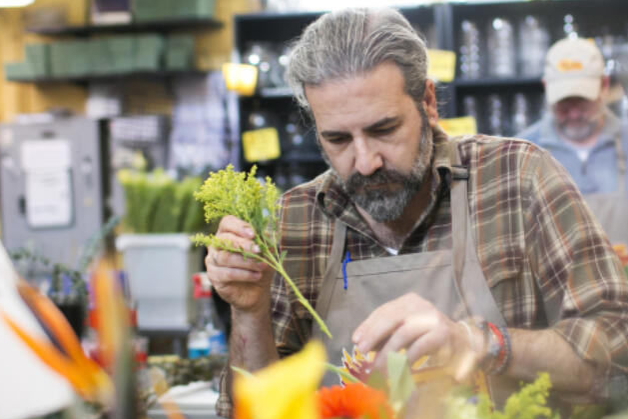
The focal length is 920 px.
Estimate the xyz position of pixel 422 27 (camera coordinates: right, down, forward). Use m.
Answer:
(0.67, -1.13, 5.63)

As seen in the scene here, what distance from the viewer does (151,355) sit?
3817 millimetres

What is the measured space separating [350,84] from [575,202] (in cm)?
47

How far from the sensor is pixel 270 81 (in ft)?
18.8

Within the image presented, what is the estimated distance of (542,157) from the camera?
1.72 m

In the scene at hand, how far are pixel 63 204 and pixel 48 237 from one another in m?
0.29

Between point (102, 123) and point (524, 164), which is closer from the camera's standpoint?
point (524, 164)

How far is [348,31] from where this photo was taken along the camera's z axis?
1.62 meters

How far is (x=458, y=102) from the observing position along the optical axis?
5338 millimetres

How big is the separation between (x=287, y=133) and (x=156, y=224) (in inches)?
48.7

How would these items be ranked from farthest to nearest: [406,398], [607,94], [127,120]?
[127,120]
[607,94]
[406,398]

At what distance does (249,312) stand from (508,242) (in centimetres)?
48

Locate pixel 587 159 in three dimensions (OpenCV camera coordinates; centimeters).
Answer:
(109, -20, 360)

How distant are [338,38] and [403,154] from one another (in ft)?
0.77

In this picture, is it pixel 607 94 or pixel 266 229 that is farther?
pixel 607 94

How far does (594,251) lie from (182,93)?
6229 millimetres

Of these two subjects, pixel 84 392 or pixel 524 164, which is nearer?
pixel 84 392

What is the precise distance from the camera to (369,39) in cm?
159

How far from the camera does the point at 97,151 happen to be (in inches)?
285

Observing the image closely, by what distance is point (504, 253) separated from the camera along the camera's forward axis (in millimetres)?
1655

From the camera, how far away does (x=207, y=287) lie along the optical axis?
3.15 meters

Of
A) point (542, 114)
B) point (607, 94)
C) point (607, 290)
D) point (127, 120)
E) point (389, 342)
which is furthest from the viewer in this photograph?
point (127, 120)

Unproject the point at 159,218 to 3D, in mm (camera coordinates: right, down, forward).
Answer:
(-779, 41, 4808)
